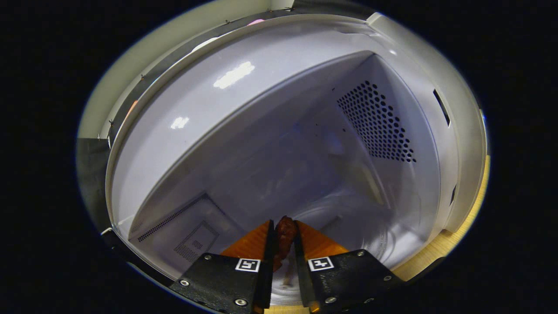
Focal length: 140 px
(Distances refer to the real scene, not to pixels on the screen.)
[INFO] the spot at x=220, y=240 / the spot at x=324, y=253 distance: 10.1 inches
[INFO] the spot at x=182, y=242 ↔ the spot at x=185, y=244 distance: 0.4 inches
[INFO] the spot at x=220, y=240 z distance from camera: 8.9 inches
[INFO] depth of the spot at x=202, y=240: 7.6 inches
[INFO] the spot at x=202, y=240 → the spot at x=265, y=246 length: 8.1 inches
